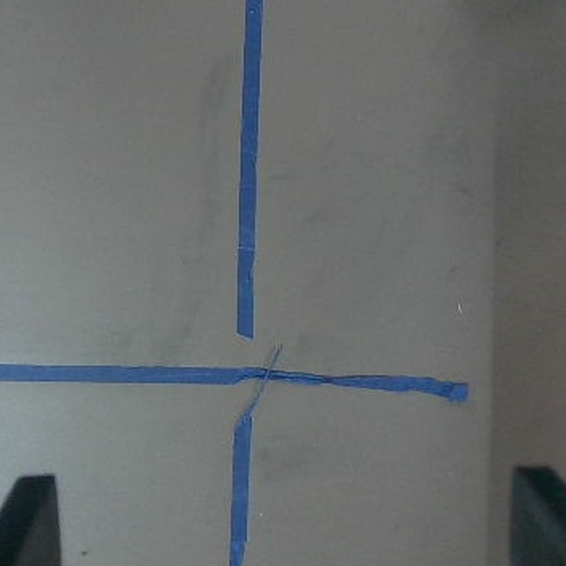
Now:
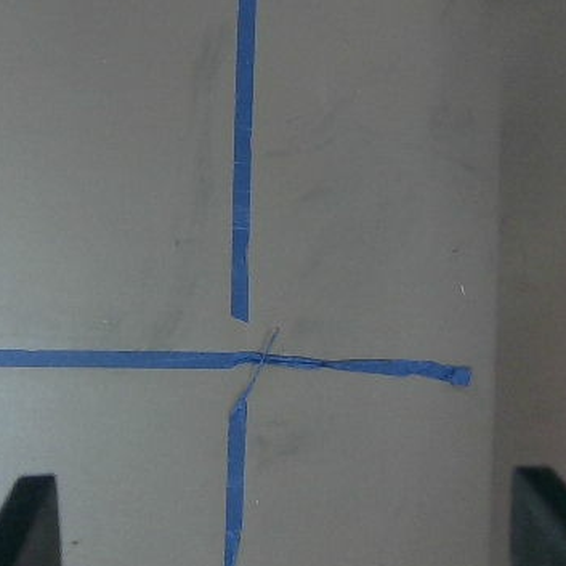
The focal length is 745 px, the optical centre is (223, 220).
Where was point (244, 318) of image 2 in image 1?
[249, 335]
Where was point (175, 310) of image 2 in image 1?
[183, 327]
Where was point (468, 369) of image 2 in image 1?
[466, 385]
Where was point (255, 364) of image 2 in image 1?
[260, 380]
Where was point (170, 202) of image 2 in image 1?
[179, 224]
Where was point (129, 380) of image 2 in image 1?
[138, 395]
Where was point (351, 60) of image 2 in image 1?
[352, 88]
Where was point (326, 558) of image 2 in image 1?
out of view
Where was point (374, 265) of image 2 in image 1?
[374, 284]
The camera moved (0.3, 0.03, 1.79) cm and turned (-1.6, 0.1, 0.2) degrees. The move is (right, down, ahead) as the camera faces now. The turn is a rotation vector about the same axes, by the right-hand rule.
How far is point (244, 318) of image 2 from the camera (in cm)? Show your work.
In image 1: (249, 335)
Lens distortion: small
Corrected for the turn = (249, 335) rotated by (1.6, -0.1, -0.2) degrees = (248, 314)
Shift in x = 248 − 244 = 4 px, too small to triangulate
Depth ≈ 42.6 cm
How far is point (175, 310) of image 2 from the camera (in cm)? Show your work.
In image 1: (183, 327)
Lens distortion: small
Corrected for the turn = (183, 327) rotated by (1.6, -0.1, -0.2) degrees = (182, 306)
Shift in x = 182 − 175 = 7 px, too small to triangulate
Depth ≈ 42.4 cm
